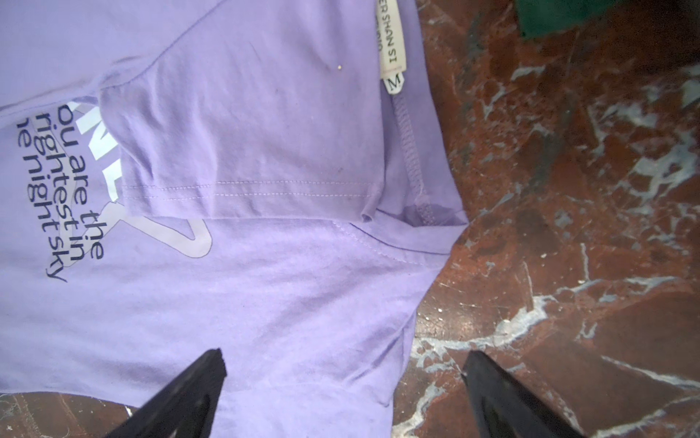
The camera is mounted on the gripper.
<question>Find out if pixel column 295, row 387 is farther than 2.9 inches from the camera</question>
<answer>yes</answer>
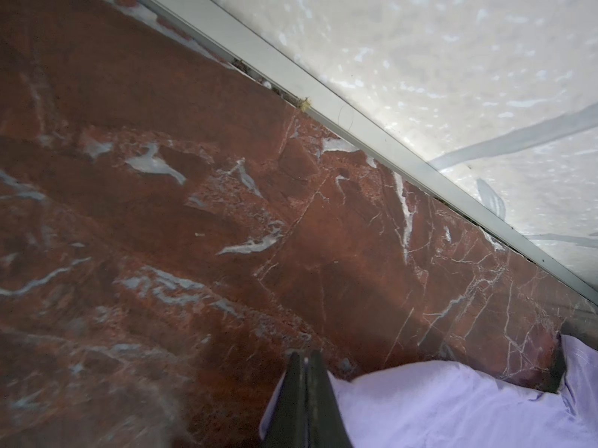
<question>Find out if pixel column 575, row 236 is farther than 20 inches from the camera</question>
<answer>no</answer>
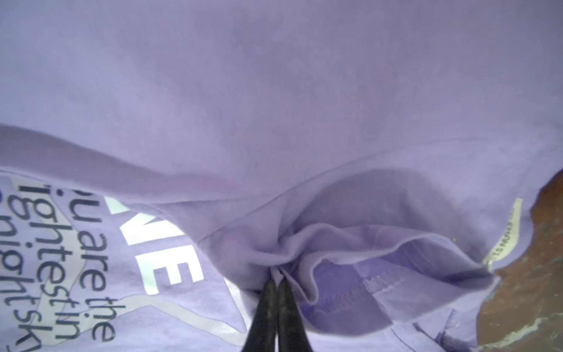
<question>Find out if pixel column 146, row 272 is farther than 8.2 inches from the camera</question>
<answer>no</answer>
